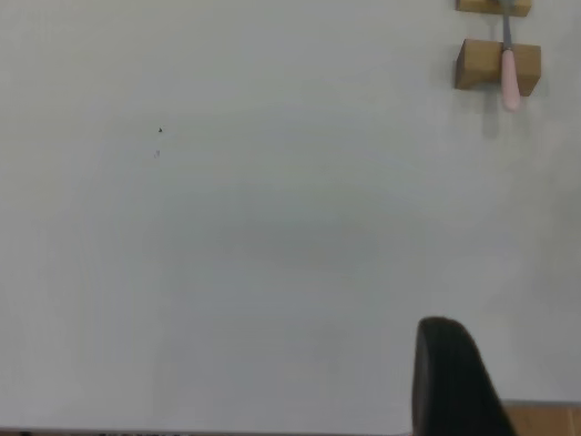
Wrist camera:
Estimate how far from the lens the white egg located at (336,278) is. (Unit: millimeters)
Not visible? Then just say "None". None
